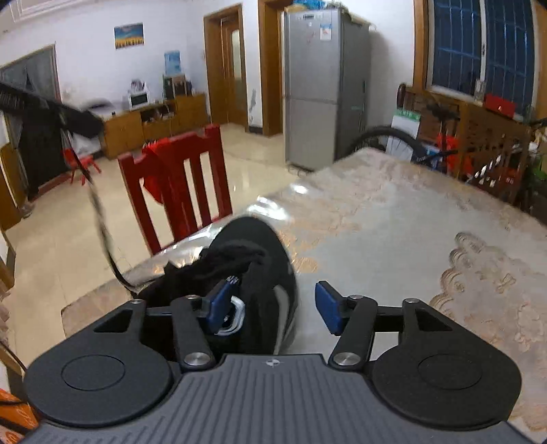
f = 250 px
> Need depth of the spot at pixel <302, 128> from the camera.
approximately 2.11 metres
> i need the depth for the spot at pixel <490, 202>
approximately 0.46 metres
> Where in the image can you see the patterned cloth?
<393, 219>
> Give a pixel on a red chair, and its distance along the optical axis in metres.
<178, 184>, 0.78 metres
